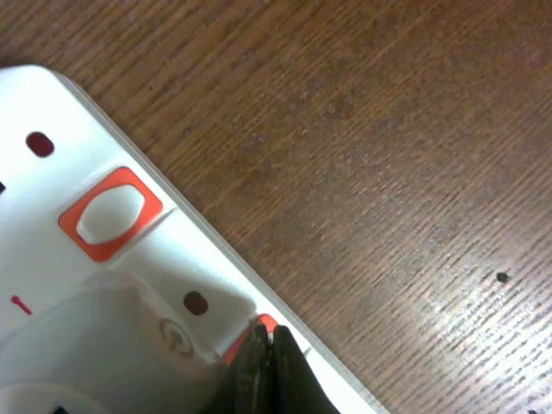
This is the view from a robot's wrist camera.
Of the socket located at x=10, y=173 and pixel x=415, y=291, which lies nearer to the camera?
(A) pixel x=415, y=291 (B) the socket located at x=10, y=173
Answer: B
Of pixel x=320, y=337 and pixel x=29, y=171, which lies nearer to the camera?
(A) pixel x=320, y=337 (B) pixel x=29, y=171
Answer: B
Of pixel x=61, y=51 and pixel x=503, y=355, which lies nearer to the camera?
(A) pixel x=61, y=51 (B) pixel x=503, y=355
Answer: A
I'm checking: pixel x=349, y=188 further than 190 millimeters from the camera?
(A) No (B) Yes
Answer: A
